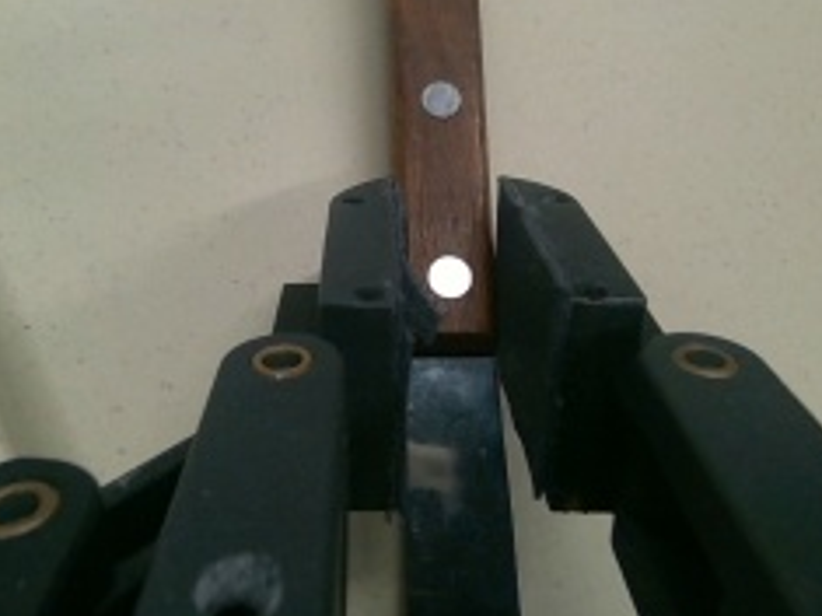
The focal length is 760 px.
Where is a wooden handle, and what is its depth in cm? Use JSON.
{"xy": [438, 152], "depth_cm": 10.0}
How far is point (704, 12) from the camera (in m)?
0.159
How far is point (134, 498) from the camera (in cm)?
6.6
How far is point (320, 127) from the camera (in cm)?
12.3
